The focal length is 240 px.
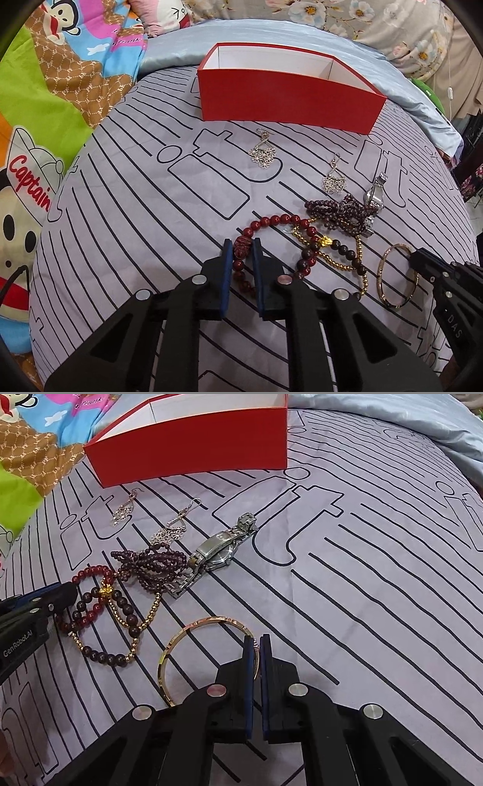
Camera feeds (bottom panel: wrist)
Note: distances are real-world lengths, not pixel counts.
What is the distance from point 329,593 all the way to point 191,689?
100mm

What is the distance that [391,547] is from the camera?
150 millimetres

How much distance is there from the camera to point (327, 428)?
0.256m

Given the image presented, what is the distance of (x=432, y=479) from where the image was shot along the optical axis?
188 mm

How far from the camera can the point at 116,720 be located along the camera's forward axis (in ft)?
0.385

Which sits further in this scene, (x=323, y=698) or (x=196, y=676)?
(x=196, y=676)

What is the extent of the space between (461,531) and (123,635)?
0.968ft

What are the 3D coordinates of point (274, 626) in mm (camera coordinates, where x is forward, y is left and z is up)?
(136, -19, -21)

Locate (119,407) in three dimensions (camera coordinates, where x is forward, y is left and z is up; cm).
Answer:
(40.5, 31.3, 44.4)

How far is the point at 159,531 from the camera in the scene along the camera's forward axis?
0.623 ft

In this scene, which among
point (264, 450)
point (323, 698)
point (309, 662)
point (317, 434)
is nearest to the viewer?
point (323, 698)

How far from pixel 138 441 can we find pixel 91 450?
69mm

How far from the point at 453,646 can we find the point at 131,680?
0.208 meters

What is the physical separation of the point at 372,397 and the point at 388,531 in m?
0.338

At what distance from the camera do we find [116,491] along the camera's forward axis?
238mm

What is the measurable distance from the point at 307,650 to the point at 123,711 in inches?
4.61

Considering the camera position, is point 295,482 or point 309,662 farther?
point 295,482

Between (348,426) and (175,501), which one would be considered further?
(348,426)

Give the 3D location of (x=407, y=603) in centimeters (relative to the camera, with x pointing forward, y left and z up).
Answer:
(12.8, -10.7, -0.9)

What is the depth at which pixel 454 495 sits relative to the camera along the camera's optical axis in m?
0.172

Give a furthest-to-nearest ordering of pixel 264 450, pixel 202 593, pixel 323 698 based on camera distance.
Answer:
1. pixel 264 450
2. pixel 202 593
3. pixel 323 698

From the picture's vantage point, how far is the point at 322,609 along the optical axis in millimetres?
137

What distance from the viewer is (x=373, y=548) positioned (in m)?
0.152
